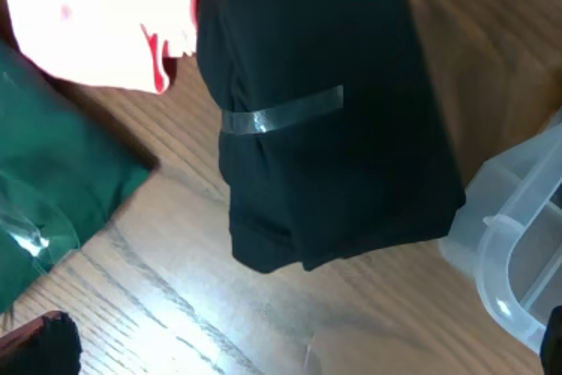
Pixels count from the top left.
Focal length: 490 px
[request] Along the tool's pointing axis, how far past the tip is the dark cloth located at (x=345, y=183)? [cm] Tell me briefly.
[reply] Roughly 16.7 cm.
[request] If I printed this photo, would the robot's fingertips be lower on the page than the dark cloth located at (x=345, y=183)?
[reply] Yes.
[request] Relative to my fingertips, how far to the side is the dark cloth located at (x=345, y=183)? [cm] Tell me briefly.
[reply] Around 2.5 cm right.
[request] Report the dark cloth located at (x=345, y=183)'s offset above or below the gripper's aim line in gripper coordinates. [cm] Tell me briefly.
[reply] You'd move 5.7 cm down.
